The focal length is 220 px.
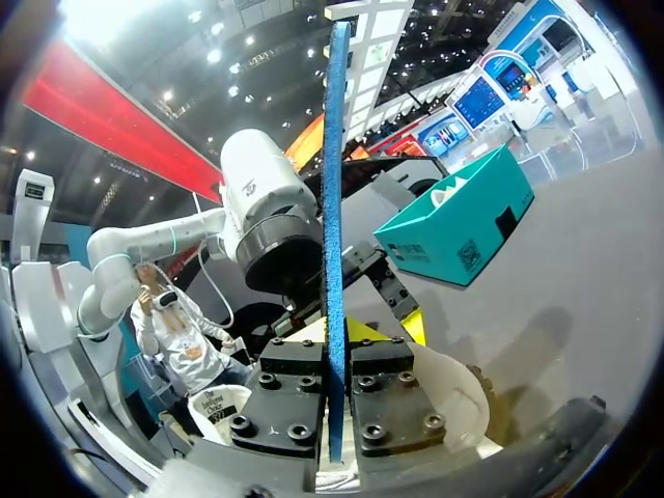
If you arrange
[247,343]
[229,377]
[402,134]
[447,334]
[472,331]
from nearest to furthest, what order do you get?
[472,331] → [447,334] → [229,377] → [247,343] → [402,134]

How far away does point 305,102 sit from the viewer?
237.22 inches

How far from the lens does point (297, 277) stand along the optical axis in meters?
0.192

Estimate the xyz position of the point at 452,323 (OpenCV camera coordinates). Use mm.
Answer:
(168, 122, 269)

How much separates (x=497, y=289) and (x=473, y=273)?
7.2 centimetres

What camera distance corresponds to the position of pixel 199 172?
17.456 ft

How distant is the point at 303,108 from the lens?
6.176 meters

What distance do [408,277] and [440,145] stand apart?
7.334 m

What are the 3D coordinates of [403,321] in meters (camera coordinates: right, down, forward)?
(0.053, 0.065, 0.160)

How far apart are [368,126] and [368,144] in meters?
0.738

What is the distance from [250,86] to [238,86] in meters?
0.351

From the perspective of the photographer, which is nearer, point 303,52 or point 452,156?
point 303,52

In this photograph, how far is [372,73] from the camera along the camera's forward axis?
225.39 inches

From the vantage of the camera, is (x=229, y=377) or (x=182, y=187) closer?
(x=229, y=377)

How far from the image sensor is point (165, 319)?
1.006 m

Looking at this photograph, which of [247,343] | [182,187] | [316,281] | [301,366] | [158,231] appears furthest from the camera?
[182,187]

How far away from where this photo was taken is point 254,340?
2375 mm

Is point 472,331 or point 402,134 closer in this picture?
point 472,331

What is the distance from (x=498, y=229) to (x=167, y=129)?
6407mm

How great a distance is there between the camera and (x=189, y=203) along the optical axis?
19.347ft

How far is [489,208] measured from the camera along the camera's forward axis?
0.326 metres

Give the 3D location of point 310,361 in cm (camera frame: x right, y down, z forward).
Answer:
(-0.9, 4.5, 7.1)

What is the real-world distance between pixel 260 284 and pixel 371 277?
0.094 meters
